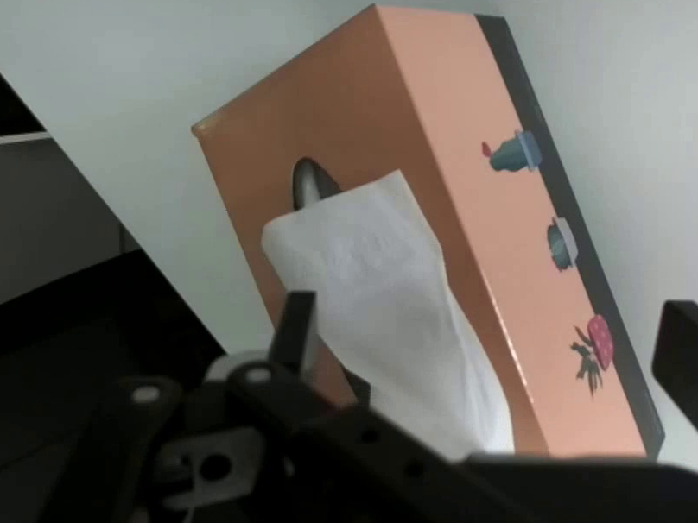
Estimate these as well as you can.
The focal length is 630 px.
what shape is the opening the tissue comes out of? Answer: It looks like an elongated oval slot, partly covered by the tissue.
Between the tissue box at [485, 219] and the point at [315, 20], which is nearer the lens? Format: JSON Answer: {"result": "tissue box at [485, 219]"}
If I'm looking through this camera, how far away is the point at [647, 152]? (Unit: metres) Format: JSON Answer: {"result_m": 0.295}
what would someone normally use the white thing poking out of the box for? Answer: It's normally used for wiping your nose, face or hands.
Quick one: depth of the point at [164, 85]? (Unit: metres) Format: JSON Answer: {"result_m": 0.478}
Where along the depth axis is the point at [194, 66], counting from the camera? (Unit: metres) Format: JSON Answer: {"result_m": 0.452}
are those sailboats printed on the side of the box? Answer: No, the pictures on its side are small potted plants.
